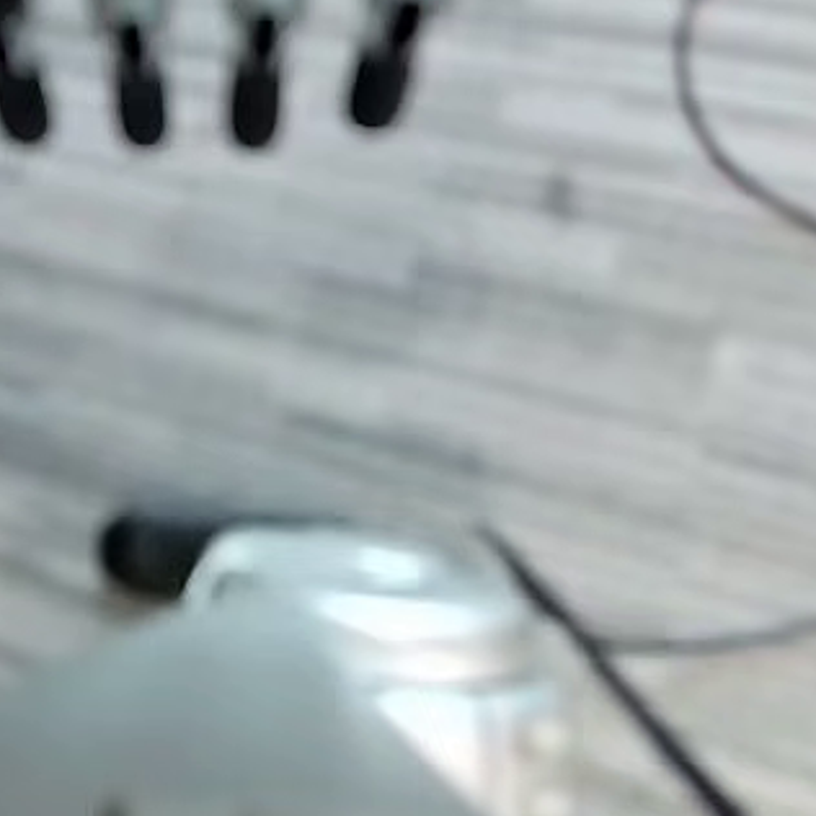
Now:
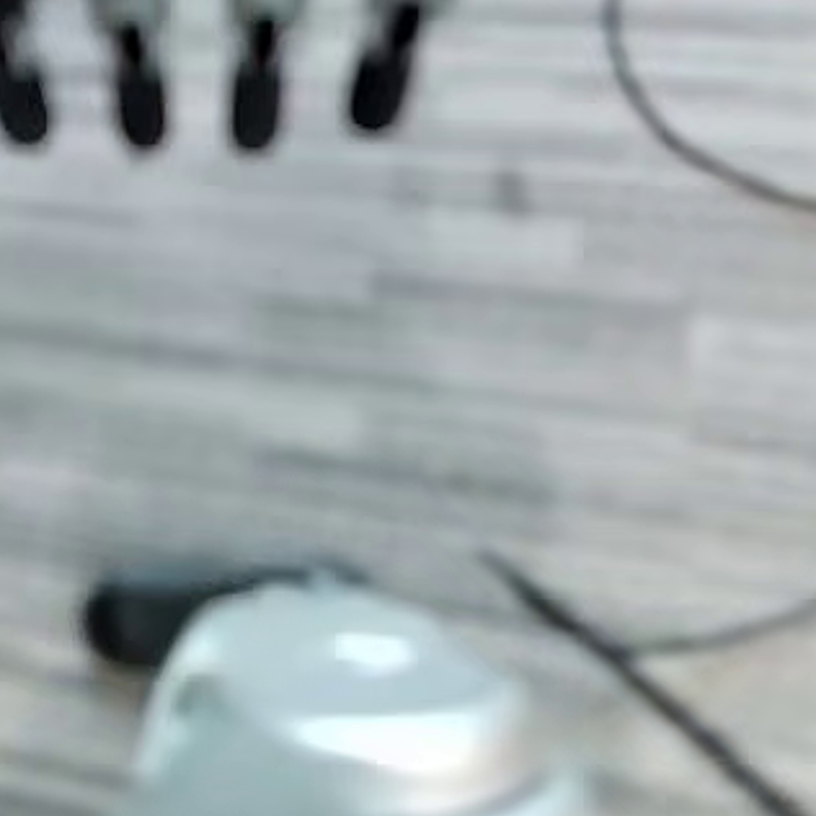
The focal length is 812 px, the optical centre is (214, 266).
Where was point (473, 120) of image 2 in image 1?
[531, 124]
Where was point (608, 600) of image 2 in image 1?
[598, 593]
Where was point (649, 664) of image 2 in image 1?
[627, 661]
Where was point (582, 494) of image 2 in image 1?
[587, 491]
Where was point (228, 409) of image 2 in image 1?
[259, 368]
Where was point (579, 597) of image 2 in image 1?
[571, 587]
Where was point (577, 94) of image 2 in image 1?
[637, 110]
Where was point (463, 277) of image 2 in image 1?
[500, 273]
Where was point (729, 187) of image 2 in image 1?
[775, 216]
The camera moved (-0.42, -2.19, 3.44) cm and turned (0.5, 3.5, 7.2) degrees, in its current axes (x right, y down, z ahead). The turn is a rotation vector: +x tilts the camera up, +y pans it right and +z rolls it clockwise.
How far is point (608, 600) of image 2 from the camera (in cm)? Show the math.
Match in image 1: (598, 593)
Lens distortion: small
Without the rotation = (598, 593) rotated by (-0.5, -3.5, -7.2) degrees = (577, 546)
Shift in y = 546 - 600 = -54 px
Pixels from centre = 546 - 266 = 280 px
Depth = (focal length * move down - pixels from centre * move ahead) / shift = (812 * (-2.19) - 280 * 3.44) / (-54) = (-1778.28 - 963.2) / (-54) = -2741.48 / (-54) = 50.8 cm
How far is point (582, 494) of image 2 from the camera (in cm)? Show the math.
Match in image 1: (587, 491)
Lens distortion: small
Without the rotation = (587, 491) rotated by (-0.5, -3.5, -7.2) degrees = (554, 448)
Shift in y = 448 - 494 = -46 px
Pixels from centre = 448 - 266 = 182 px
Depth = (focal length * move down - pixels from centre * move ahead) / shift = (812 * (-2.19) - 182 * 3.44) / (-46) = (-1778.28 - 626.08) / (-46) = -2404.36 / (-46) = 52.3 cm
